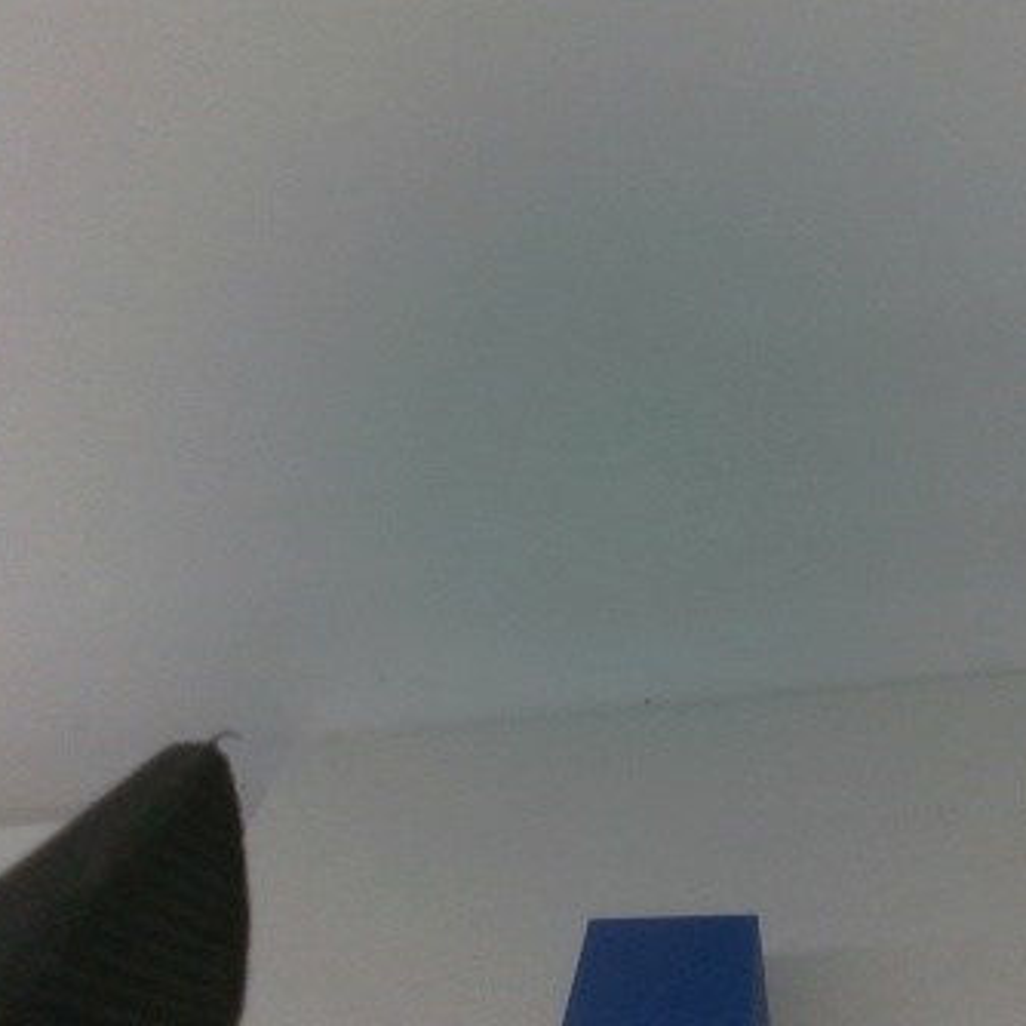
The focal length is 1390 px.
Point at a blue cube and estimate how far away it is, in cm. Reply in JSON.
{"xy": [674, 969], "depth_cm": 38.3}
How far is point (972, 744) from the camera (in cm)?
58.8
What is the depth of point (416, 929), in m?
0.51
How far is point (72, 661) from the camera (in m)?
0.66
